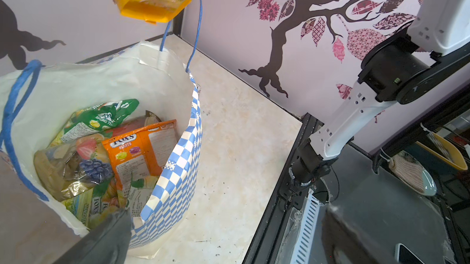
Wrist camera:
**Question:** Name the horizontal direction in the image that the green packet at <103, 116> should be moved to align with the gripper.
**Answer:** Right

**Question:** Seen from the wrist camera, is moving the green packet at <103, 116> toward the paper bag at <179, 183> a move to the right or to the left?
**Answer:** Right

**Question:** quick depth q: does the green packet at <103, 116> need to go farther from the cam or closer to the cam to get to the paper bag at <179, 183>?
**Answer:** Closer

**Question:** For the paper bag at <179, 183> to reach the green packet at <103, 116>, which vertical direction in the image does it need to move?
**Answer:** Up

